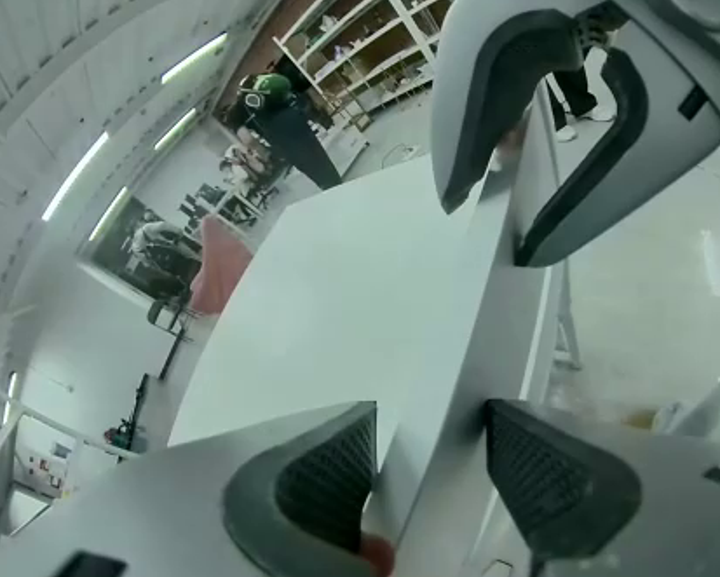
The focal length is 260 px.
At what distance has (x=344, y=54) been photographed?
309.7cm

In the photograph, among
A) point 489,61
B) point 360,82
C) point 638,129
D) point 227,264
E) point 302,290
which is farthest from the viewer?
point 360,82

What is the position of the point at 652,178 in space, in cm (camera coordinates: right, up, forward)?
(9.0, 3.5, 4.6)

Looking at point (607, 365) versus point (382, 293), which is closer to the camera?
point (382, 293)

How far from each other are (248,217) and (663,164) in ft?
18.525

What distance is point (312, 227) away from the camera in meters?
0.510

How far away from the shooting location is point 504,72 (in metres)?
0.073

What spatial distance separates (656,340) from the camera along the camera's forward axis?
0.480 metres

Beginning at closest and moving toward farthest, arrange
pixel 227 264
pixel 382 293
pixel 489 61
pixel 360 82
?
pixel 489 61 → pixel 382 293 → pixel 227 264 → pixel 360 82

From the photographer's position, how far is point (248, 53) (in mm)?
3886

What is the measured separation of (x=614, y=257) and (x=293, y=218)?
1091 millimetres

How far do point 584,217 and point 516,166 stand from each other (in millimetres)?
45

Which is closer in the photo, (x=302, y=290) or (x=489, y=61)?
(x=489, y=61)

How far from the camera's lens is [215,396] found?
451 millimetres

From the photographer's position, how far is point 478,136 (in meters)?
0.090

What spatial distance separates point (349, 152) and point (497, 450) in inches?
129.00

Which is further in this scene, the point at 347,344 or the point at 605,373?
the point at 605,373

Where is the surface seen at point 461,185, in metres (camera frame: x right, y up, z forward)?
(0.042, 0.044, 0.101)

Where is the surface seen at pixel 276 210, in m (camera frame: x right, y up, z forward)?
(-1.393, 1.250, 4.234)

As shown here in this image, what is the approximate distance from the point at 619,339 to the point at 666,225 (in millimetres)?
519

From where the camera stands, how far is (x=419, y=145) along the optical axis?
2.174 metres

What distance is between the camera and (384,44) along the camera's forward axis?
2.818 m

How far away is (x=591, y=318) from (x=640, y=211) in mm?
531
